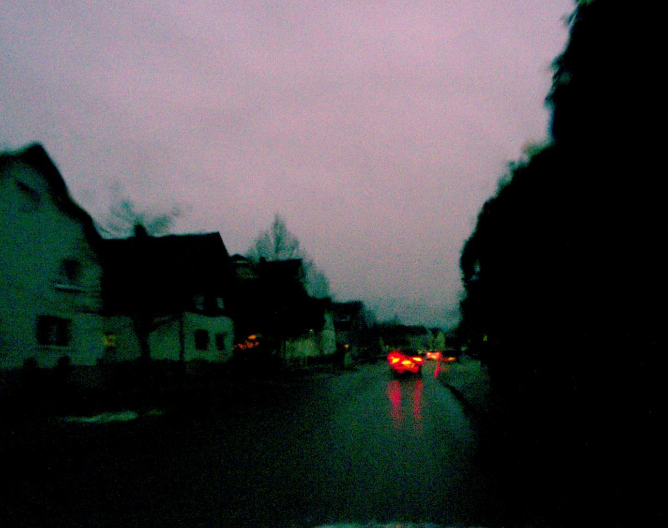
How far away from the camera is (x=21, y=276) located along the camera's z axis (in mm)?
20102

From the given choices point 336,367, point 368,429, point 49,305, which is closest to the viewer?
point 368,429

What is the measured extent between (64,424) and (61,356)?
10833 millimetres

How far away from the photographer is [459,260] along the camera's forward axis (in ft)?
61.9

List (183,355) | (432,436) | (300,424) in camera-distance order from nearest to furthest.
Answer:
1. (432,436)
2. (300,424)
3. (183,355)

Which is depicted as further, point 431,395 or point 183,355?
point 183,355

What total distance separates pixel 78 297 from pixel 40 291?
7.19 ft

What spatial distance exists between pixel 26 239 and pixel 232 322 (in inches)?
782

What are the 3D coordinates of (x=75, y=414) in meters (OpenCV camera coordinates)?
(-6.61, 3.86, 12.31)

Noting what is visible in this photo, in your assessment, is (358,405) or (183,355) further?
(183,355)

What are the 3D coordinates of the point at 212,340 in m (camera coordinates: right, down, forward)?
(-8.92, 5.68, 35.43)

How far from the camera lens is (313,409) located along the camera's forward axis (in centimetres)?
1169

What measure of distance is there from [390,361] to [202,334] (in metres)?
15.6

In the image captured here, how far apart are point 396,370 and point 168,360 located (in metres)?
14.2

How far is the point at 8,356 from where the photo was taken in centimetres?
1887

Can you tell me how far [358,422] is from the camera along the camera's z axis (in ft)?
30.9

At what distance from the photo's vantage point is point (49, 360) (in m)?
20.7

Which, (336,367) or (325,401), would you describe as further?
(336,367)

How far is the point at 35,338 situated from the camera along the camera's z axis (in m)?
20.2

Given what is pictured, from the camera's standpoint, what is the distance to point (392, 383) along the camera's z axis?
2555cm

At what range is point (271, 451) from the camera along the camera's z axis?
22.3 feet

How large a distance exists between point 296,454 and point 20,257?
1807 centimetres

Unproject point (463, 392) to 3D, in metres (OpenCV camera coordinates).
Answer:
(4.19, 4.05, 14.41)
